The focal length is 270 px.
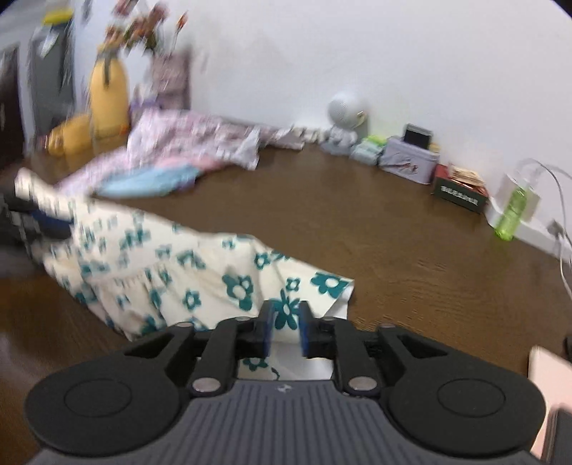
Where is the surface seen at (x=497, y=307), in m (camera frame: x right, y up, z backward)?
(0.228, -0.070, -0.214)

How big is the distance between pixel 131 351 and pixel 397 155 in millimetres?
508

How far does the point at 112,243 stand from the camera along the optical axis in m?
0.233

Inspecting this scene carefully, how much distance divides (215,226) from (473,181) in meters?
0.447

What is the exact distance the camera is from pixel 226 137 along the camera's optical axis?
0.474m

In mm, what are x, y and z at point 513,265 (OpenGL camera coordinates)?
(320, -32, -272)

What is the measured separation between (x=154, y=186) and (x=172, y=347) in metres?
0.333

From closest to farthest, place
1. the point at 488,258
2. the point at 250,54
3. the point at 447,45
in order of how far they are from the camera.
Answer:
the point at 488,258, the point at 447,45, the point at 250,54

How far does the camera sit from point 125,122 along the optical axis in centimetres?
70.6

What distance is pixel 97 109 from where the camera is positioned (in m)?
0.612

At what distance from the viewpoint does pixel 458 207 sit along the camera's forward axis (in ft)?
1.273

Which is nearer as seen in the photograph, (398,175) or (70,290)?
(70,290)

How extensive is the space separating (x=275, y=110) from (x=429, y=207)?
1.620ft

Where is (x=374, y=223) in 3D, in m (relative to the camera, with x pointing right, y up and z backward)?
(0.111, 0.024, -0.322)

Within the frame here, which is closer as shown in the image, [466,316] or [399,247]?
[466,316]

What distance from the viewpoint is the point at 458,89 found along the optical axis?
0.373m

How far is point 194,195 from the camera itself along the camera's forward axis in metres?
0.348

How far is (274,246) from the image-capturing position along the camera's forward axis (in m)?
0.272

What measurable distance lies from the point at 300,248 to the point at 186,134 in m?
0.327

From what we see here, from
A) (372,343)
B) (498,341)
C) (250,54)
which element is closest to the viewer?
(372,343)

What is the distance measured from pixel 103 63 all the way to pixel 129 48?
18.8 centimetres

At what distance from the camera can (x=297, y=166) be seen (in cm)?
45.7

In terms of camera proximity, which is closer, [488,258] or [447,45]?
[488,258]
